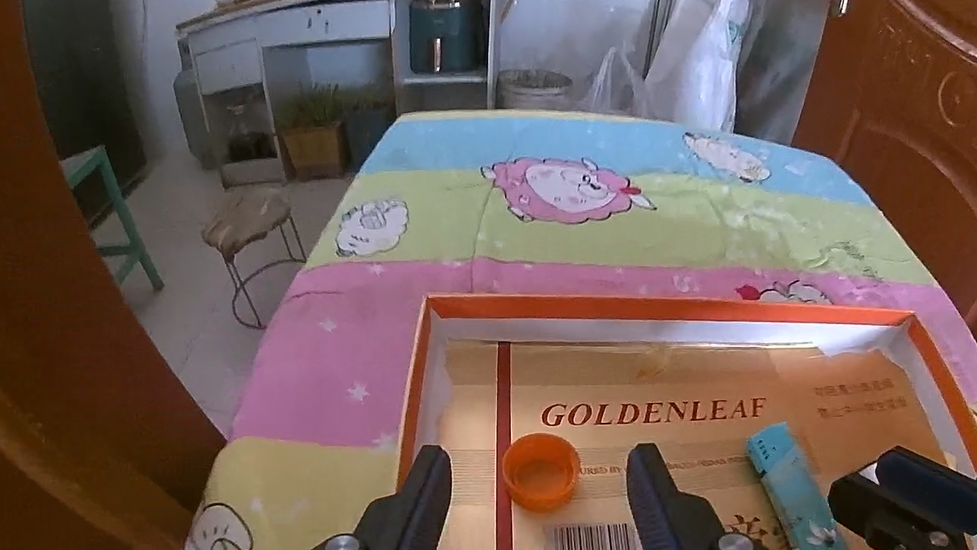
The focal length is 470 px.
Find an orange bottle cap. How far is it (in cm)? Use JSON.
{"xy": [542, 474], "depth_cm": 18.3}
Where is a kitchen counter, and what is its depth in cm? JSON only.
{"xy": [349, 25], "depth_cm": 116.6}
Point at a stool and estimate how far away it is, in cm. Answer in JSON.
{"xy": [250, 229], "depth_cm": 93.6}
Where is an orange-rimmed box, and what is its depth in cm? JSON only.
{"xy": [661, 307], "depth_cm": 22.4}
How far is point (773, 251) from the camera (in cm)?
31.8
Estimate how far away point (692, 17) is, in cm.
112.1
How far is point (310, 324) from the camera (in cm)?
23.7
